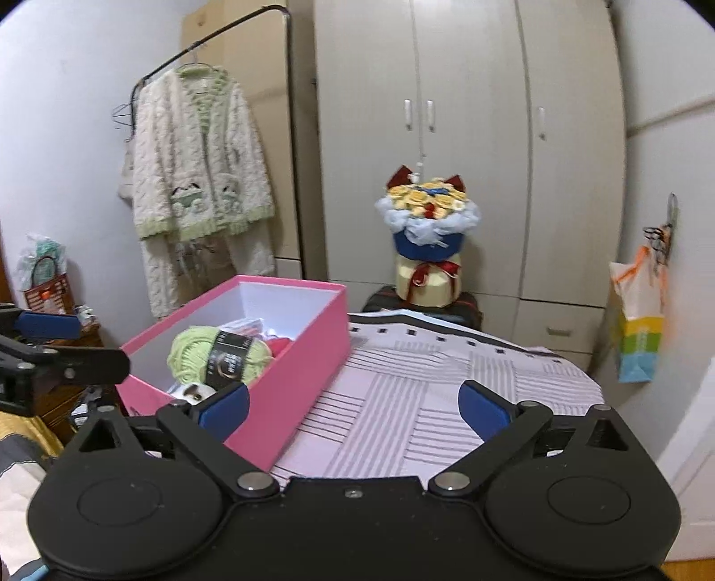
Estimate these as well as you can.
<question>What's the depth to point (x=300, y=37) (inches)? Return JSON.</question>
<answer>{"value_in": 40.3}</answer>
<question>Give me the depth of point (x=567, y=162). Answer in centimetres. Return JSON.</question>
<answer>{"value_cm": 80.8}</answer>
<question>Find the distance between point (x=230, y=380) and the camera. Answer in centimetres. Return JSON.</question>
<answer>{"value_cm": 33.9}</answer>
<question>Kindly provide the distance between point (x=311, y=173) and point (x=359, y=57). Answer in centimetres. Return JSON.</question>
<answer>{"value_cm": 54.9}</answer>
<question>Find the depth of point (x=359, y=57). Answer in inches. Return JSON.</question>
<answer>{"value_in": 34.7}</answer>
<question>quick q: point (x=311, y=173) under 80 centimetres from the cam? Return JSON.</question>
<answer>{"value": false}</answer>
